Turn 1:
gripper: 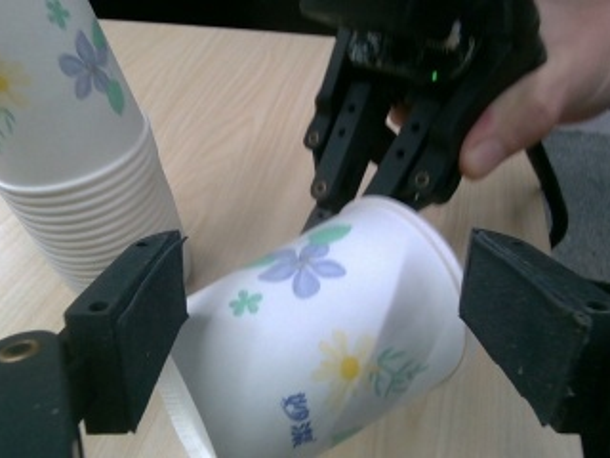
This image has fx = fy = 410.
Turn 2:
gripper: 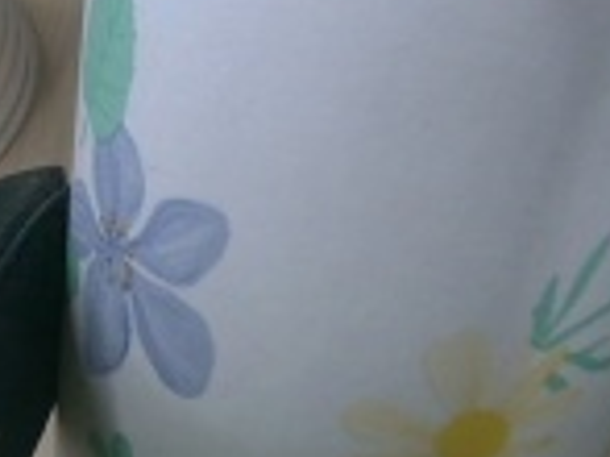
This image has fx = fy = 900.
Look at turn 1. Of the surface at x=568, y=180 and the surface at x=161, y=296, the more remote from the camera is the surface at x=568, y=180.
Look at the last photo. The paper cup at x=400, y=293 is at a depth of 6.1 cm.
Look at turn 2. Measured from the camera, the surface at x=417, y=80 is 5.5 cm away.
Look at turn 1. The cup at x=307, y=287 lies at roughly 10.5 cm from the camera.
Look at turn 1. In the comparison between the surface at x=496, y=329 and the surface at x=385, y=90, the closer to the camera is the surface at x=496, y=329.
